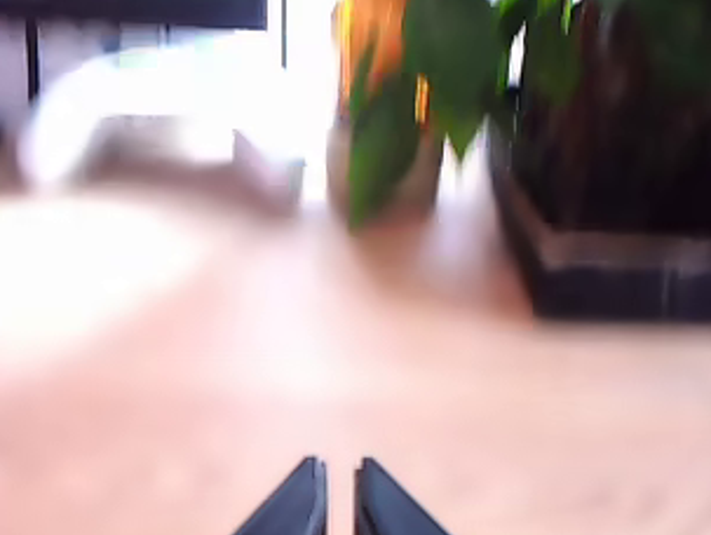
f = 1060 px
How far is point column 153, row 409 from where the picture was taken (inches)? Close to 15.8 in.
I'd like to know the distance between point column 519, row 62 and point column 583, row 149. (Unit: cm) 6.8 cm or so.
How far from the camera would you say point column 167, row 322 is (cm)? Roughly 45.6 cm from the viewpoint.
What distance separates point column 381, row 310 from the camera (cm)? Estimated at 47.0 cm.
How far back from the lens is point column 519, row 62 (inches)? I'd estimate 17.5 in.
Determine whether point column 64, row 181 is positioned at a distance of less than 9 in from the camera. Nope.
